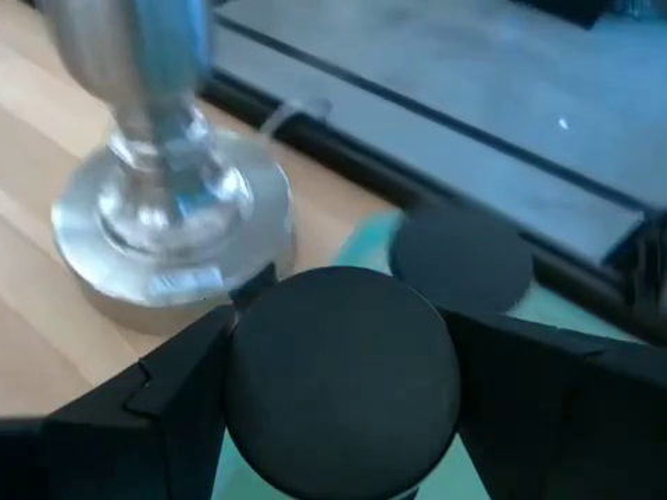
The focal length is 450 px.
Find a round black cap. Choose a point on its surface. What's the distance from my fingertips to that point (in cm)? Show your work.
Where the fingertips would meet: at (336, 325), depth ≈ 10.9 cm
Round black cap: at (342, 386), depth ≈ 8.4 cm
Ahead = object depth − fingertip depth = 8.4 − 10.9 = -2.5 cm
Right of the fingertips ≈ -0.1 cm
Down from the fingertips ≈ 0.7 cm
Straight-line distance = √(ahead² + right² + down²) = √((-2.5)² + (-0.1)² + 0.7²) = 2.6 cm
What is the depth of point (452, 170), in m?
1.571
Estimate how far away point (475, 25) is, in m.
2.162
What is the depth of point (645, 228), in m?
0.269
